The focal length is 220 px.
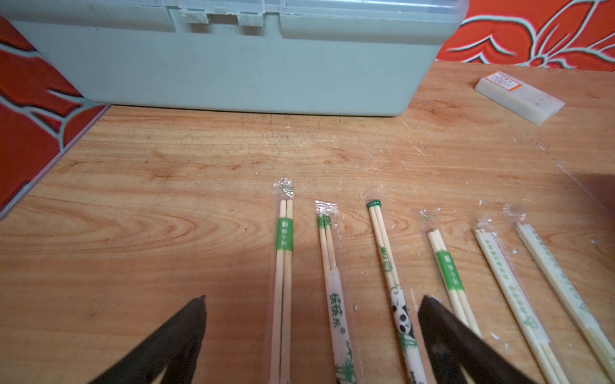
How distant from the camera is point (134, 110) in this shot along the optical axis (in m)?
0.267

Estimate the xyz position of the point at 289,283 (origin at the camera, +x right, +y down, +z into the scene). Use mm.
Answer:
(-16, 67, 159)

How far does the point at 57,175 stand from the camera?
207mm

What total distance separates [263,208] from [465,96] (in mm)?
338

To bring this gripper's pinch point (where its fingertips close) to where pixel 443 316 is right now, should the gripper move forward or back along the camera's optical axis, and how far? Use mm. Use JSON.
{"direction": "back", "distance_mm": 17}

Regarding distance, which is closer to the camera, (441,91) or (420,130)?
(420,130)

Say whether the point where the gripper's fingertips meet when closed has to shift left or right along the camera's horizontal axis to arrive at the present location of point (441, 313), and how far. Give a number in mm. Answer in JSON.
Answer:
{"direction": "right", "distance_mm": 50}

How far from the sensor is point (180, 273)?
16.0 centimetres

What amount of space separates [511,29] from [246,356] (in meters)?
0.579

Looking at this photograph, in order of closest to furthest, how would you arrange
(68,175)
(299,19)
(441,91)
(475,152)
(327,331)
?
1. (327,331)
2. (299,19)
3. (68,175)
4. (475,152)
5. (441,91)

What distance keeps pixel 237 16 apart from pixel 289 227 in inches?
6.71

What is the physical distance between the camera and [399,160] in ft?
0.784

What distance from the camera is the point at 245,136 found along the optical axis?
248 millimetres

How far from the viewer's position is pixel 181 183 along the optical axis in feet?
0.681

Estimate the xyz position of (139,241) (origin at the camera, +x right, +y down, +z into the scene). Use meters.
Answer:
(-0.138, 0.042, 0.173)

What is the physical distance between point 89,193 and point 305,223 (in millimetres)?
201

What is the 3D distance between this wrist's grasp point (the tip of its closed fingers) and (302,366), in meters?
0.065

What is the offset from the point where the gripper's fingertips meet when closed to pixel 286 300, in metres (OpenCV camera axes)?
(-0.017, 0.025, 0.058)

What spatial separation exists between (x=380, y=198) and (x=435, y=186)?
62mm

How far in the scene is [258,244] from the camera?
17.6 cm

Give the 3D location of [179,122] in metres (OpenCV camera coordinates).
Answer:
(-0.156, -0.072, 0.258)

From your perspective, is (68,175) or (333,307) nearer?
(333,307)

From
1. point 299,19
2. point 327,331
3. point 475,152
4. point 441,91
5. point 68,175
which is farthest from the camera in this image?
point 441,91

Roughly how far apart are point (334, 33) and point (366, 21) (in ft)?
0.094

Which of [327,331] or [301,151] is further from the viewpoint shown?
[301,151]

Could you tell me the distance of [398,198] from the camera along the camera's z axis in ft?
0.685

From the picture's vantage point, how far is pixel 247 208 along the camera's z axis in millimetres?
195
